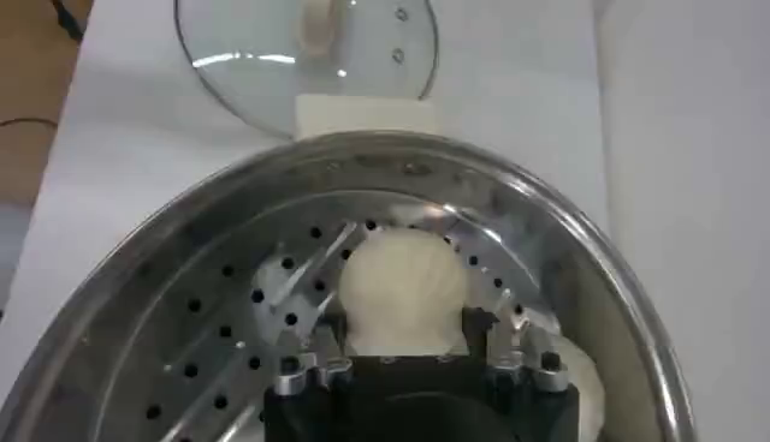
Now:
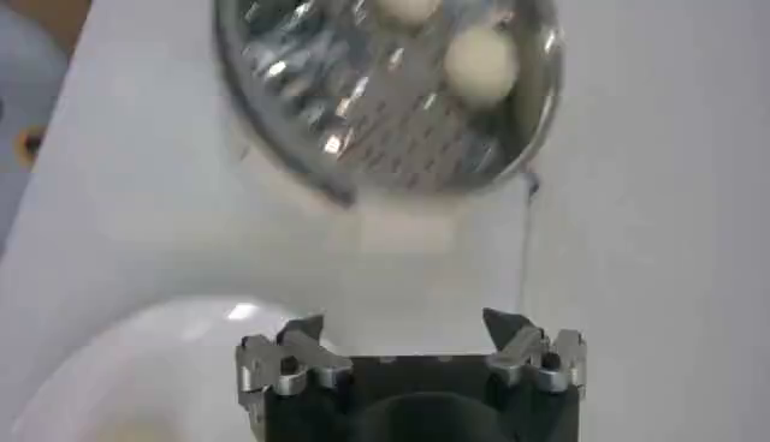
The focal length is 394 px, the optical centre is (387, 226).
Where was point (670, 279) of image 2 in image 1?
out of view
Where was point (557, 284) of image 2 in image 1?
out of view
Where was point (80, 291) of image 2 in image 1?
out of view
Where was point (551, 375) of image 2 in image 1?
on the gripper
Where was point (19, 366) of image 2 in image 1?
out of view
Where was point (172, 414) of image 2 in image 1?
out of view
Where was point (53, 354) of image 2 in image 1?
out of view
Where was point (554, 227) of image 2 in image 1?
out of view
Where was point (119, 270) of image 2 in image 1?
out of view
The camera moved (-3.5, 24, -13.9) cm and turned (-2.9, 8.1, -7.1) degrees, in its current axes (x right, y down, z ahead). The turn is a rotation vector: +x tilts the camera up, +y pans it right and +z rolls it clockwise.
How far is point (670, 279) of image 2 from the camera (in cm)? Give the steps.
Same point in image 1: out of view, so can't triangulate
Estimated depth ≈ 61.9 cm
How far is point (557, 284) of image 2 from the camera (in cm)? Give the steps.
Same point in image 1: out of view, so can't triangulate
Estimated depth ≈ 57.3 cm
